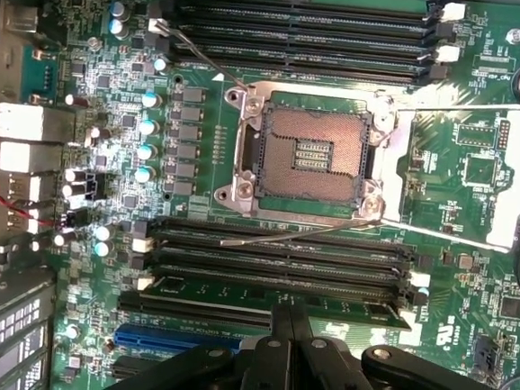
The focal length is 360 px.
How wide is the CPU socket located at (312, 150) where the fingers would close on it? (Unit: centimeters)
about 5.8 cm
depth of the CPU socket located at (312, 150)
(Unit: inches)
about 7.8 in
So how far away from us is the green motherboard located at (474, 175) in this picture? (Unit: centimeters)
about 19.4 cm
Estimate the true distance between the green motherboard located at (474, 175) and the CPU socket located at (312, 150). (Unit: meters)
about 0.090 m
